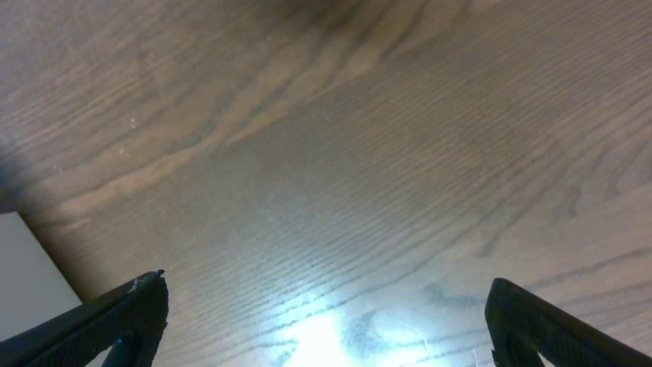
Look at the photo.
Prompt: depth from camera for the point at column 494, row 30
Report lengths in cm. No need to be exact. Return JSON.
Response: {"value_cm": 25}

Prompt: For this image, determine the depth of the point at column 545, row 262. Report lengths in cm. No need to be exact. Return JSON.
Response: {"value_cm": 27}

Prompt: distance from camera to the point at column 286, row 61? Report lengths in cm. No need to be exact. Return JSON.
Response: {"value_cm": 27}

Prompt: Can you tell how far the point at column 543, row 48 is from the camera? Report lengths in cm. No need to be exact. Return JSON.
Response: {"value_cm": 25}

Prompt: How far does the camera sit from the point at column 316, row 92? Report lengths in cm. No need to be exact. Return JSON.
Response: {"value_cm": 27}

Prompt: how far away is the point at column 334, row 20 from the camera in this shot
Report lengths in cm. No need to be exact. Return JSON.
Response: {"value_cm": 26}

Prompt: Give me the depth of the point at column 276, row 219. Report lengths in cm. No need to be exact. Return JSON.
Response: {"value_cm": 28}

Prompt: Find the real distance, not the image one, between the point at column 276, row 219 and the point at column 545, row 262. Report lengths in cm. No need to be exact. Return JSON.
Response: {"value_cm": 22}

